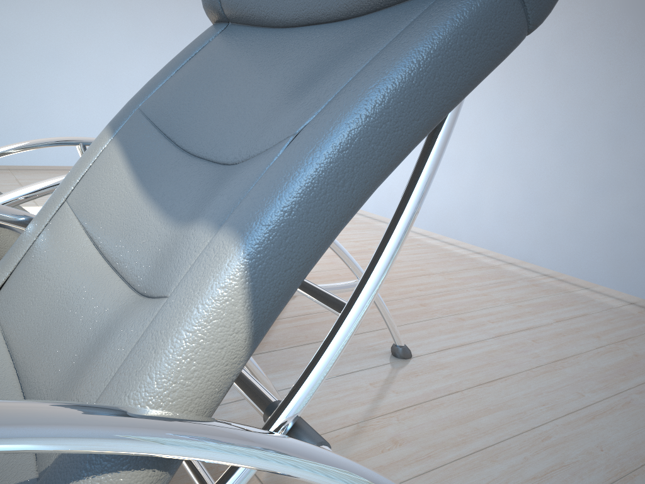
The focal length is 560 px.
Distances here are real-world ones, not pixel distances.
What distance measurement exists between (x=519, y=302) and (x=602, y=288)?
58 centimetres

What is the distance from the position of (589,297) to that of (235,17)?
2.52 m

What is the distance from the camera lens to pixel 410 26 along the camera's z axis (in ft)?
1.84

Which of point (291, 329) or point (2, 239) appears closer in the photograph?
point (2, 239)

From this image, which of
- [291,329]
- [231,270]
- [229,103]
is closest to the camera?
[231,270]

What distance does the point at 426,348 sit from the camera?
208 cm

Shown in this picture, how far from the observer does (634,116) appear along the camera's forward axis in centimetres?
277

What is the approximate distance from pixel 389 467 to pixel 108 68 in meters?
5.46

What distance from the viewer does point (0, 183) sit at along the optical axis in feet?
15.3

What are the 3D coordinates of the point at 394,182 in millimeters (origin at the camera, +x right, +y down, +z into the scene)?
(550, -454, 4261)

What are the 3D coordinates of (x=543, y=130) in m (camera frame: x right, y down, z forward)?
(1.26, -0.63, 3.19)

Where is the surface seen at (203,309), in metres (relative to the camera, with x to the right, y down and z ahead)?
(-0.10, 0.06, 0.47)

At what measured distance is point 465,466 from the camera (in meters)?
1.39

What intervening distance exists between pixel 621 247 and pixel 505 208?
741 millimetres

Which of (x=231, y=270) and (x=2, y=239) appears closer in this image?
(x=231, y=270)

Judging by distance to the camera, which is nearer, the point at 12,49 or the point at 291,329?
the point at 291,329

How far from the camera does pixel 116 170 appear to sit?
35.0 inches

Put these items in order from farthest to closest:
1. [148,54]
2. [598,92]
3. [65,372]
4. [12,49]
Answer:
[148,54] → [12,49] → [598,92] → [65,372]

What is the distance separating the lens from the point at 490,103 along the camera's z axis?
348 cm

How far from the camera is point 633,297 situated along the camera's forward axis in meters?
2.83

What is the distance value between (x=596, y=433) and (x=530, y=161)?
2014 mm

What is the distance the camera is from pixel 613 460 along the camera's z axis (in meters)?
1.47

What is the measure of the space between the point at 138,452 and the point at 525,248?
324 centimetres
